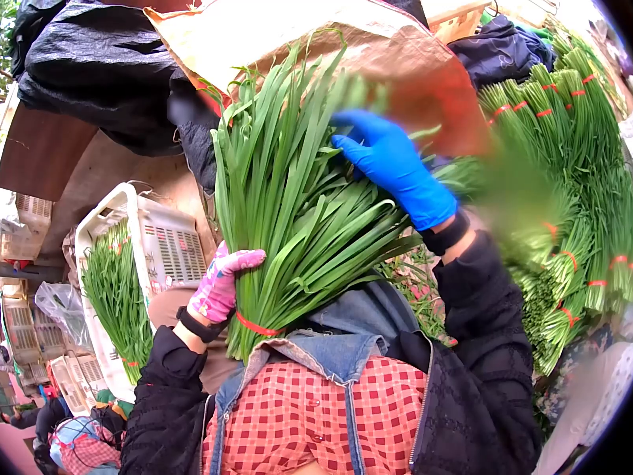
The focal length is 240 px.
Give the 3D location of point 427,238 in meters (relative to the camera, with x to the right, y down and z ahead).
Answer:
(0.125, 0.002, 0.253)

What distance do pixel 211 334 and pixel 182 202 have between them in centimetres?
76.1

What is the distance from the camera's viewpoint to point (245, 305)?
1.005ft

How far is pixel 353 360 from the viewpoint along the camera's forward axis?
24.2 cm

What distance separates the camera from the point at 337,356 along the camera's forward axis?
0.827 ft

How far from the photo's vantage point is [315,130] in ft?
0.84

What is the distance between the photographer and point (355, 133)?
10.93 inches

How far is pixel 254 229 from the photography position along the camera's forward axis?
286 mm

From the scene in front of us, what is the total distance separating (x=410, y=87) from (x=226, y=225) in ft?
1.35

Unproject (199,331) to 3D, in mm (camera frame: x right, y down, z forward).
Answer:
(-159, 133, 290)

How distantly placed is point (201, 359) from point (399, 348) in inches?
10.96

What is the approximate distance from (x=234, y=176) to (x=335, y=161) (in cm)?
13.2

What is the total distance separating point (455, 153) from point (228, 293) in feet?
2.04

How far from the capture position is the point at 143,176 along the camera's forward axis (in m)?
0.90

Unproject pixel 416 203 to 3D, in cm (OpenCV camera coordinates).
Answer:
(10.3, -3.4, 23.3)

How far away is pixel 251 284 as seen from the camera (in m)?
0.30

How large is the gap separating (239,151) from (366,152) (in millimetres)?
144

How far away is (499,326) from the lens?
19.1cm
